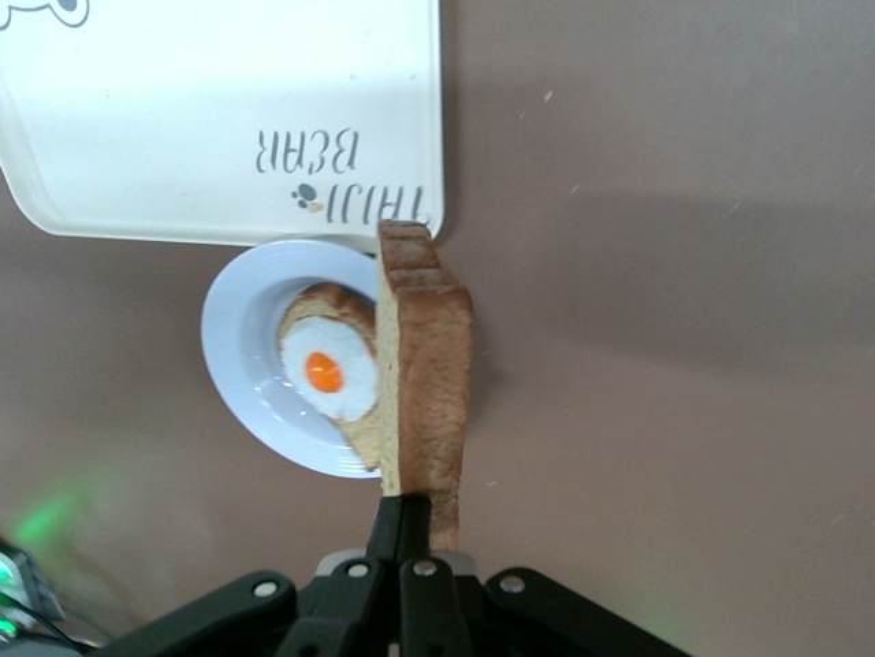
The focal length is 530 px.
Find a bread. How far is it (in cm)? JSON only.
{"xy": [424, 307], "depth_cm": 13.1}
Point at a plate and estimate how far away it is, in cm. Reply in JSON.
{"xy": [250, 294], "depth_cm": 41.4}
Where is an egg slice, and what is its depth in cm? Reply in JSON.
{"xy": [330, 363], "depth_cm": 40.4}
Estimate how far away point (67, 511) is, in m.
0.689
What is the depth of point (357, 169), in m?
0.375
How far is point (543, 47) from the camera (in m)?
0.315
